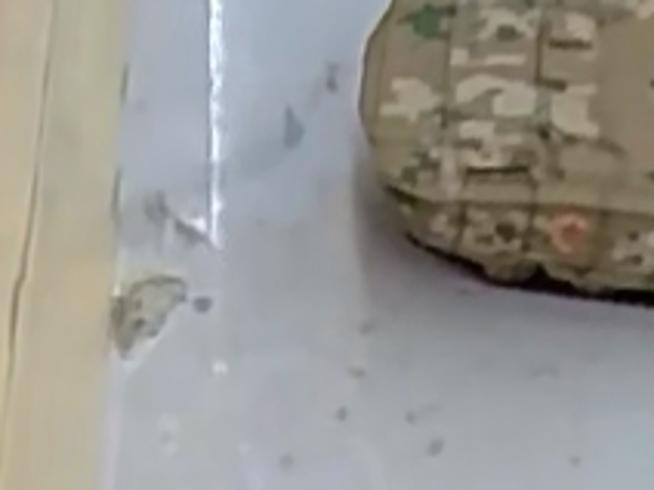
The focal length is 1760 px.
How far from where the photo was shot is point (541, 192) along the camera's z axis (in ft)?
0.772

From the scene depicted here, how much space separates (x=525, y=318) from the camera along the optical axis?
9.90 inches

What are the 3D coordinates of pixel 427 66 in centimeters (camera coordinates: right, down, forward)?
(1.4, -2.6, 25.5)

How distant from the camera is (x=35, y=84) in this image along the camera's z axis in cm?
26.8

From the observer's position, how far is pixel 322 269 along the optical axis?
0.256 meters

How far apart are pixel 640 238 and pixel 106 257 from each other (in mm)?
74

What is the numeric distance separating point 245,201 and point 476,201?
4.2cm

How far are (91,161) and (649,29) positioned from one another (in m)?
0.085

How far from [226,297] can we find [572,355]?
0.049 meters

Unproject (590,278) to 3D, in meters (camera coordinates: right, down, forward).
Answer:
(0.036, 0.005, 0.246)

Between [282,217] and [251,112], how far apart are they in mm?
20

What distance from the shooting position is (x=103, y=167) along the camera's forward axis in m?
0.264

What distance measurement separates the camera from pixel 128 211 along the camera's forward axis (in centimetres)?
26.0

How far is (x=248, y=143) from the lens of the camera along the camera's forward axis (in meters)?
0.269

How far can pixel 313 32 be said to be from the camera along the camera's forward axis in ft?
0.940

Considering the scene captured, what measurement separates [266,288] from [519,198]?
0.134 feet

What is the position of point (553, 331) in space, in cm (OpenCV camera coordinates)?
(3.1, 1.2, 25.0)

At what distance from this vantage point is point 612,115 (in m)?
0.245
